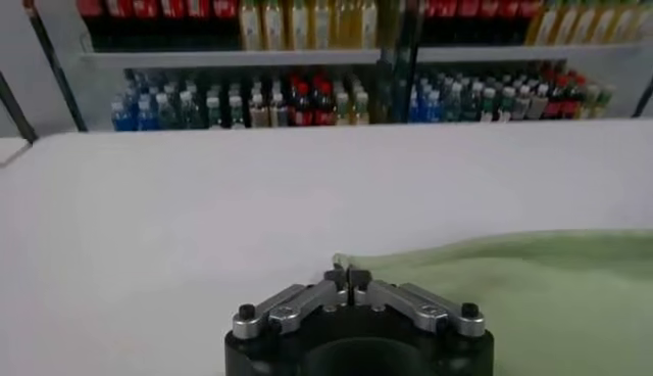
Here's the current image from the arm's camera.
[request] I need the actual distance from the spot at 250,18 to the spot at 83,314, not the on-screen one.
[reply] approximately 97.7 centimetres
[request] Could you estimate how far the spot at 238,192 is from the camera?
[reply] approximately 32.6 centimetres
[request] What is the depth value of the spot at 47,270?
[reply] approximately 24.5 centimetres
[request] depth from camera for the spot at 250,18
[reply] approximately 99.1 centimetres
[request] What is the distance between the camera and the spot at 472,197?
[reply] approximately 33.2 centimetres
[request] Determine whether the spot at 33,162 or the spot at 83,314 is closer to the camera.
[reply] the spot at 83,314
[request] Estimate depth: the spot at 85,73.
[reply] approximately 100.5 centimetres
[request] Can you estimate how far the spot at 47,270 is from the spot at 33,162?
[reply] approximately 18.0 centimetres
